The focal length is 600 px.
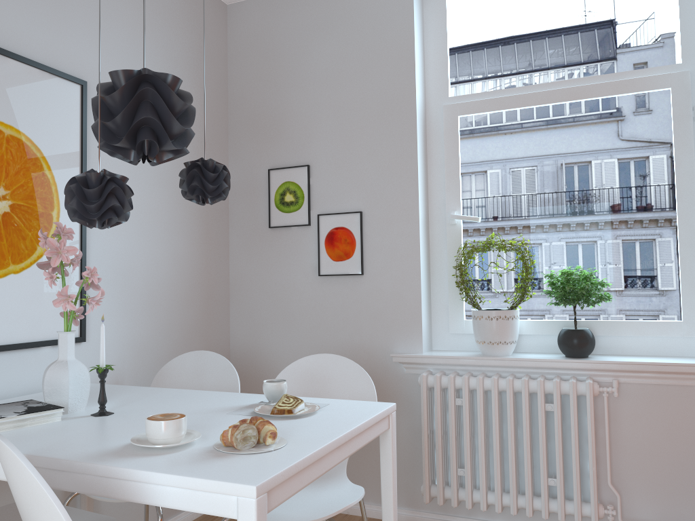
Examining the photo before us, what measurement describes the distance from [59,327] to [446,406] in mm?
1718

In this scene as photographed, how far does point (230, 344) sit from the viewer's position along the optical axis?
3.34 metres

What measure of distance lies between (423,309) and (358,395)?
0.79 metres

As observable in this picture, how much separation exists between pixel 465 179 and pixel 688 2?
4.01 feet

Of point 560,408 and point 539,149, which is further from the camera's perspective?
point 539,149

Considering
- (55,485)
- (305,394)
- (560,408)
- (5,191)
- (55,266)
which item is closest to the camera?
(55,485)

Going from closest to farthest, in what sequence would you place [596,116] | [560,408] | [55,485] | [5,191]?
[55,485], [5,191], [560,408], [596,116]

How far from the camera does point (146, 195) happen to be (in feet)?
9.08

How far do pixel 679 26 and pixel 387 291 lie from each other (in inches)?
70.1

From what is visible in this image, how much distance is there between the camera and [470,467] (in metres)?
2.65

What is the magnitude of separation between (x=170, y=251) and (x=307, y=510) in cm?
151

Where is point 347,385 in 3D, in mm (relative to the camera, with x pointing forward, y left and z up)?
(2301, -68, -505)

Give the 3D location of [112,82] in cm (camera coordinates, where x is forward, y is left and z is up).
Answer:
(170, 61, 48)

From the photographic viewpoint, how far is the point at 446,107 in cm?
306

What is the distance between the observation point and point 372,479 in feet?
9.75

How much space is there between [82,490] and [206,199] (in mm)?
1020

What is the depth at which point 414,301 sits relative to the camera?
2.92 m

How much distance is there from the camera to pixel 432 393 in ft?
9.35

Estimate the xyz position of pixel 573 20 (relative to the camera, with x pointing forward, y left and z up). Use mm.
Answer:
(2873, -1164, 1117)

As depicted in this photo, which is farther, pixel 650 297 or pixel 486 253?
pixel 486 253

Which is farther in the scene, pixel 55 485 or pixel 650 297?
pixel 650 297

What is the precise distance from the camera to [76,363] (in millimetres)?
1824

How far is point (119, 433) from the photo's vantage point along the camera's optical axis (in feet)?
4.98
